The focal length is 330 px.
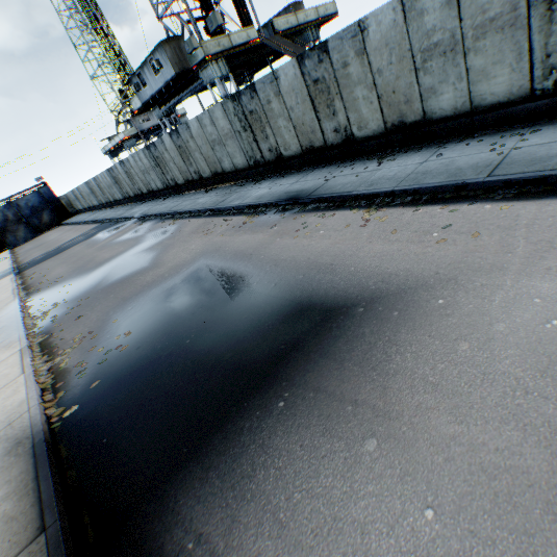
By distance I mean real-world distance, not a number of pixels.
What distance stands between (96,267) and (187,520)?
537 inches

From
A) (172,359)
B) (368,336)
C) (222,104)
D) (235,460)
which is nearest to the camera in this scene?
(235,460)

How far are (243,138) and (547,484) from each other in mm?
15070

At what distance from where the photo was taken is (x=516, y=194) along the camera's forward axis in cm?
541

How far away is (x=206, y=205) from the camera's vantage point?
1500 cm

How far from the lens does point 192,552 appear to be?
2.80m

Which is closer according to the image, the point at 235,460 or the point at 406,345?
the point at 235,460

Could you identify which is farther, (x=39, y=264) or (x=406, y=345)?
(x=39, y=264)

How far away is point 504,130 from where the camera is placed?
24.5 ft

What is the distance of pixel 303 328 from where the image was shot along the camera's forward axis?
4765 mm

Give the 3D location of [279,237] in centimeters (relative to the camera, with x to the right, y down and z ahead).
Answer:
(4, -101, 831)

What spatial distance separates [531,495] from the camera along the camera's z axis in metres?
2.15

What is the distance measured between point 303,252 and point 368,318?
2.90 metres

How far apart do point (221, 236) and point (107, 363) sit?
527 centimetres

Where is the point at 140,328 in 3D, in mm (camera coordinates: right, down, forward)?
(-2921, 1062, 7163)

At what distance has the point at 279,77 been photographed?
11481 millimetres

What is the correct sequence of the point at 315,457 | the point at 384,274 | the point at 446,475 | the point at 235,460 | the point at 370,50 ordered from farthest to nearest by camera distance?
1. the point at 370,50
2. the point at 384,274
3. the point at 235,460
4. the point at 315,457
5. the point at 446,475

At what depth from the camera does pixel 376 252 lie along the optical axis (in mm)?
5724

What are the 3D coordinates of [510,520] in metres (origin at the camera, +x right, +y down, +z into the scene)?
(1.52, 1.57, 2.09)

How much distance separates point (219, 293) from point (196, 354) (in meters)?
1.88

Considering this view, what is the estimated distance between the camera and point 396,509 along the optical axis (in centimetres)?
242

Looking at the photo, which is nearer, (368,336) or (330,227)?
(368,336)

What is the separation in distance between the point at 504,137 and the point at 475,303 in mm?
5498
